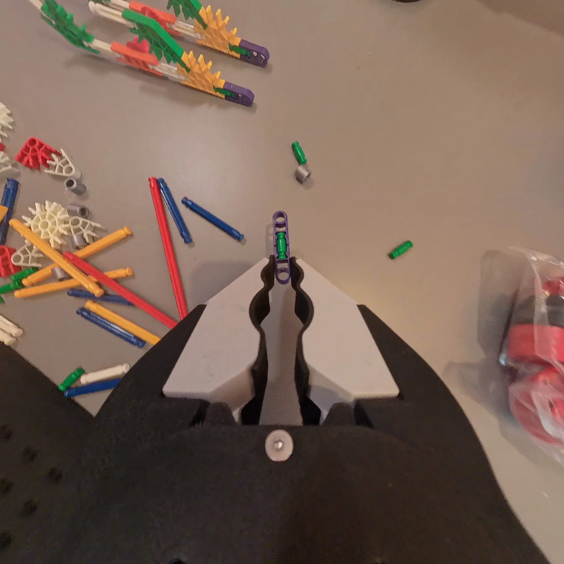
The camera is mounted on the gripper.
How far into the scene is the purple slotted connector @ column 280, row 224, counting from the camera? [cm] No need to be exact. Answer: 15 centimetres
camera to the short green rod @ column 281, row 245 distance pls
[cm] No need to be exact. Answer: 15 centimetres
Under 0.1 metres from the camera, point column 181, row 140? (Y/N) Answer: N
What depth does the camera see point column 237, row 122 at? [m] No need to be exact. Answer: 0.19 metres
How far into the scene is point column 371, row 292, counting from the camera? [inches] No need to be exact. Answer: 7 inches
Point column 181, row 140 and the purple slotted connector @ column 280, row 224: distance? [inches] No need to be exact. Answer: 5 inches
